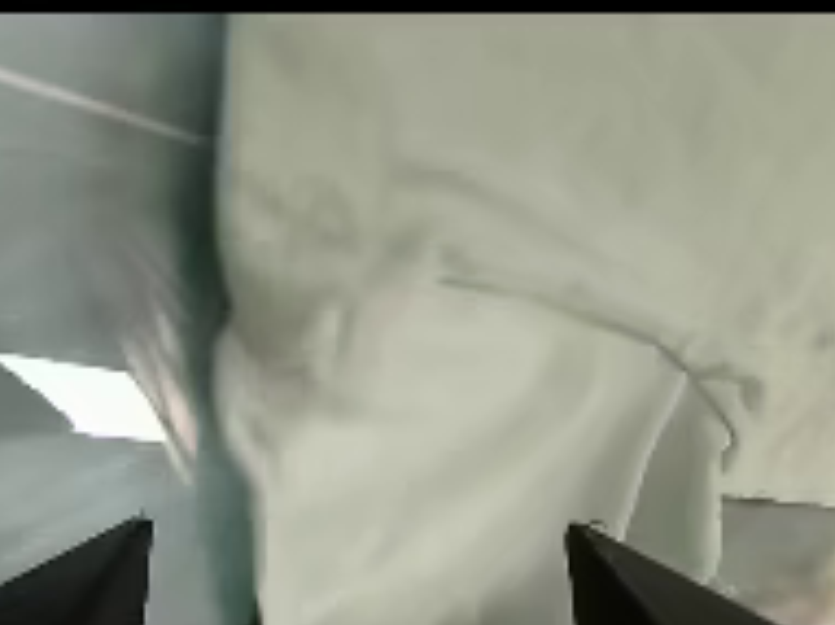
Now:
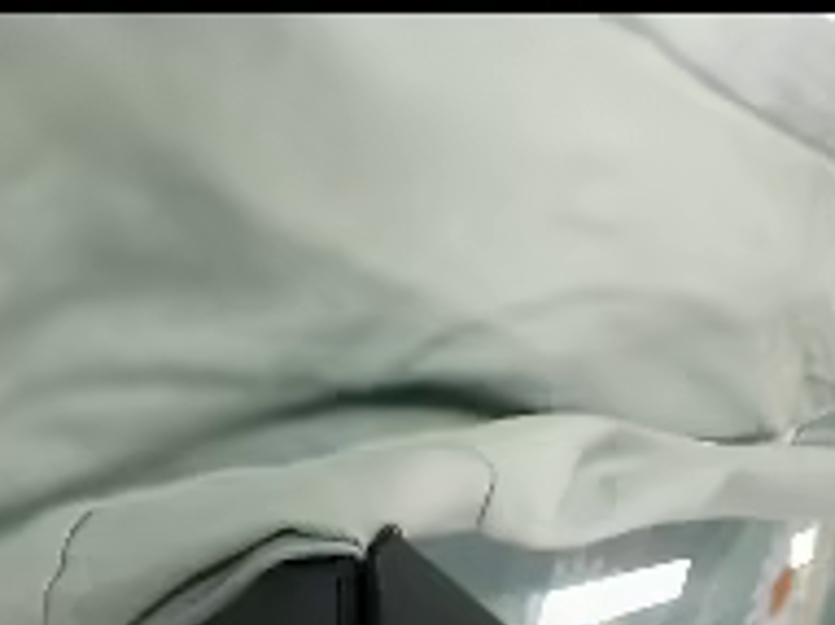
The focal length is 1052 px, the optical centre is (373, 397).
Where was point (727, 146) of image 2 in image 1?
out of view
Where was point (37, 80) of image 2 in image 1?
out of view
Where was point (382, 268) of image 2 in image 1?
out of view
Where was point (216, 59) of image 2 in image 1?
out of view
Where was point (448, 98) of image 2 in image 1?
out of view
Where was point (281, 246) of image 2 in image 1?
out of view
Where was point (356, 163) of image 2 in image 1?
out of view
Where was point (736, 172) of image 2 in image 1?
out of view
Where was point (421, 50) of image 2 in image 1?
out of view
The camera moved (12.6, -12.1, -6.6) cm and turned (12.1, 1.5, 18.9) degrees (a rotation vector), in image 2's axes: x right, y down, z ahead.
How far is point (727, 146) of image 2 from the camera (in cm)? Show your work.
In image 1: out of view, so can't triangulate
Estimated depth ≈ 49.9 cm
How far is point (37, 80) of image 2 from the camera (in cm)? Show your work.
In image 1: out of view, so can't triangulate
Estimated depth ≈ 24.3 cm
